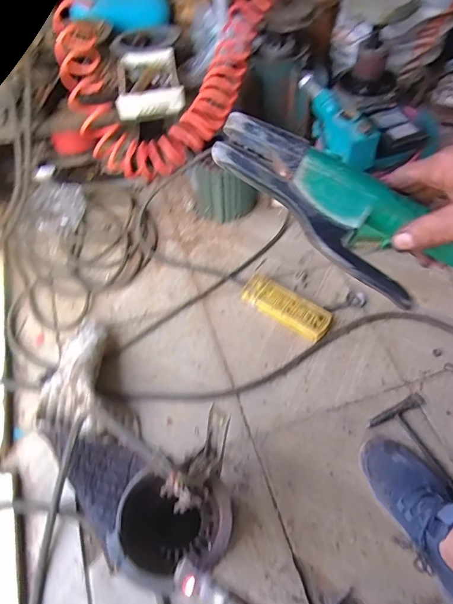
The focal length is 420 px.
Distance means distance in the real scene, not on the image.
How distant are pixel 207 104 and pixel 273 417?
0.620m

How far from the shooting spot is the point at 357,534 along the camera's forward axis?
640 millimetres

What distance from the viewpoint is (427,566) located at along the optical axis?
0.553 meters

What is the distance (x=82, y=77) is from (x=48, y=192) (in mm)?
270

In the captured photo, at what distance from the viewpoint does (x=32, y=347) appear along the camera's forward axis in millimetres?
829

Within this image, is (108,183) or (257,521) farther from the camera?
(108,183)

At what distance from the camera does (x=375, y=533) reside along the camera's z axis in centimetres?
63.7

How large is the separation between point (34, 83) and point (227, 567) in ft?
3.249

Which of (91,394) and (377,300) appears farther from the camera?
(377,300)

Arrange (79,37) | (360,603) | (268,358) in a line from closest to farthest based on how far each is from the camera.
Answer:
(360,603) < (268,358) < (79,37)

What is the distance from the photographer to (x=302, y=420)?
73.5 cm

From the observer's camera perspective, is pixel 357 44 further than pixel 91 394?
Yes

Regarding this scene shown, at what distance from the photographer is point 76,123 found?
87.7 cm

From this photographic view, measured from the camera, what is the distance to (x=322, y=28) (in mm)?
1129

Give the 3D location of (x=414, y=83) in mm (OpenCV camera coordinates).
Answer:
(509, -593, 1148)

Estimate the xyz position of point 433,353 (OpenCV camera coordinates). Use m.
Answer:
(0.386, 0.097, 0.789)

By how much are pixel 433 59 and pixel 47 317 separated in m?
1.205

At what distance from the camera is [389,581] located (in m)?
0.607

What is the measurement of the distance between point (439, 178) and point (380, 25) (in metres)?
0.817

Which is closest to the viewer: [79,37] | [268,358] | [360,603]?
[360,603]

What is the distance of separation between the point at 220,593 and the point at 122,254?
2.230ft

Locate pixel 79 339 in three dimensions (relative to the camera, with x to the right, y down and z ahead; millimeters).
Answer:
(-271, 68, 780)

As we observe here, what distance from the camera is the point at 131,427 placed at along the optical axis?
2.391 feet
